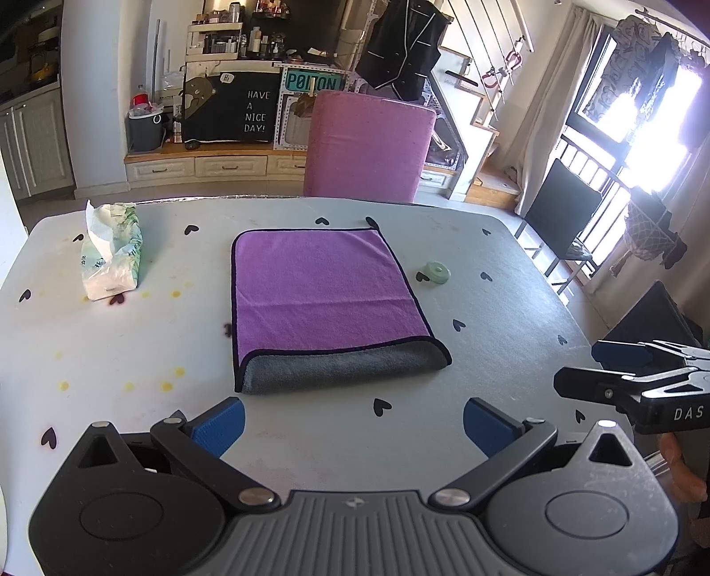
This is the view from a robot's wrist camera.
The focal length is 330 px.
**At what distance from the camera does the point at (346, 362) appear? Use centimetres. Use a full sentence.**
The z-distance from the camera to the point at (346, 362) is 43.3 cm.

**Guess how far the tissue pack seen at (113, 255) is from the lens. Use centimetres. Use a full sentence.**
The tissue pack seen at (113, 255) is at a depth of 38.9 cm.

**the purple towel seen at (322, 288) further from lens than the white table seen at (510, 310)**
no

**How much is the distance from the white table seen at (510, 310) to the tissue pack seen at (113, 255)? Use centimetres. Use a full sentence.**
The white table seen at (510, 310) and the tissue pack seen at (113, 255) are 70.9 cm apart.

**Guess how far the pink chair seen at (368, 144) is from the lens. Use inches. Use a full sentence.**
Along the camera's viewing axis, the pink chair seen at (368, 144) is 70.9 in out.

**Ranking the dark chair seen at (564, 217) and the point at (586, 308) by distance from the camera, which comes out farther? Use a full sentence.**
Comparing how far the dark chair seen at (564, 217) and the point at (586, 308) are from the camera, the farther is the point at (586, 308).

